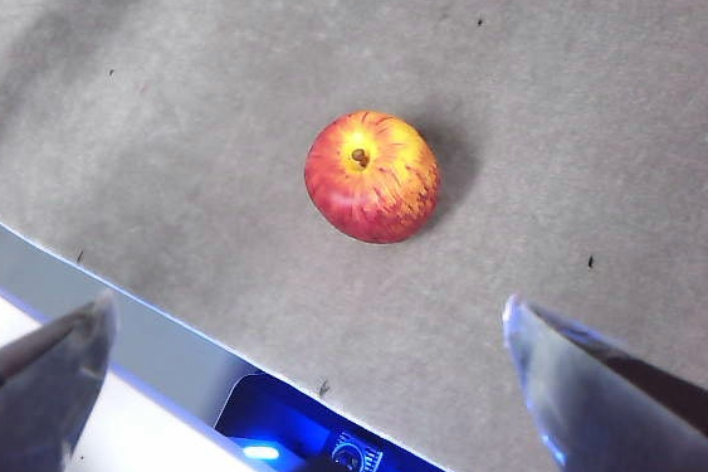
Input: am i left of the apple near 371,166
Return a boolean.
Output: true
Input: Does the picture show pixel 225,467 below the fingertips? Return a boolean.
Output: True.
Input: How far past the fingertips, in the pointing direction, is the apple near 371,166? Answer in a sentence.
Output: In the pointing direction, the distance still to close between the jaws and the apple near 371,166 is 0.167 m.
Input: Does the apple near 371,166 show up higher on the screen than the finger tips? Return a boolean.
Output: True.
